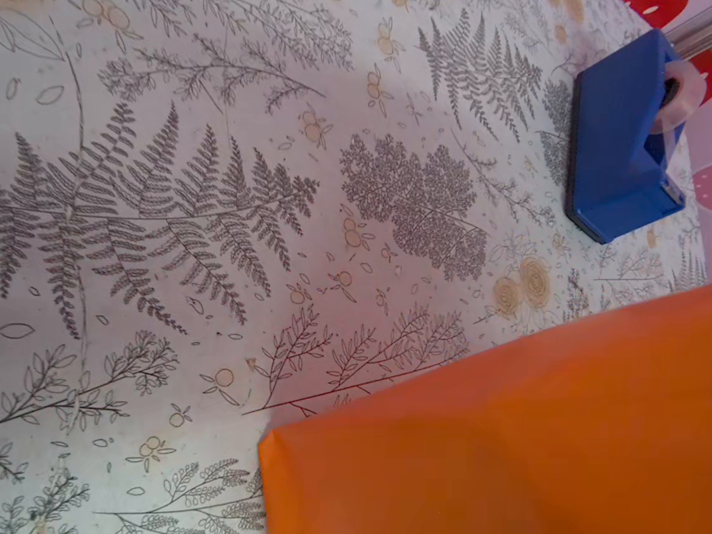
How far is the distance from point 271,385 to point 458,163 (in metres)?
0.202

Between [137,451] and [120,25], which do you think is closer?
[137,451]

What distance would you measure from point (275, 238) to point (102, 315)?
0.288 feet

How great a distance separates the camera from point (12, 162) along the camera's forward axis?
0.155 meters

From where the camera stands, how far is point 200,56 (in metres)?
0.214

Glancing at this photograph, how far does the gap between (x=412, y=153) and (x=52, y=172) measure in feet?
0.670

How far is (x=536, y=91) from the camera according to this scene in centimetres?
40.8

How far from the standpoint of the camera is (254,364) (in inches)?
7.61

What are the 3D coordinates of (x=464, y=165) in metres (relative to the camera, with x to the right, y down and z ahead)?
(0.074, -0.064, 0.323)

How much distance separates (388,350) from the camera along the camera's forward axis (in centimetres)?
24.4

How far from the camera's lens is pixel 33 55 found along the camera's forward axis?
168 millimetres

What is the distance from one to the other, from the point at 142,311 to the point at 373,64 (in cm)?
20.3

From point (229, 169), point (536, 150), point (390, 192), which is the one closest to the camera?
point (229, 169)

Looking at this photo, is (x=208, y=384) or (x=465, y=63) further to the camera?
(x=465, y=63)

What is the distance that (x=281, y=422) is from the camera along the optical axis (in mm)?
195

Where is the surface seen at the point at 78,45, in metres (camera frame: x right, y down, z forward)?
(-0.117, -0.086, 0.180)

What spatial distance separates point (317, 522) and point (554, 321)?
0.872 feet

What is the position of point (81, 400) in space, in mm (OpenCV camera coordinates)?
(-106, 48, 148)

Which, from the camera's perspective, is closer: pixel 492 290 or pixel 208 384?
pixel 208 384

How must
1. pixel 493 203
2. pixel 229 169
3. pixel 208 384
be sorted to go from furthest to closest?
1. pixel 493 203
2. pixel 229 169
3. pixel 208 384

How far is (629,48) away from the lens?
42.4cm

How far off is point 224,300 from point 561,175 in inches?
12.95

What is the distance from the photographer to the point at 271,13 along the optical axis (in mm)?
246
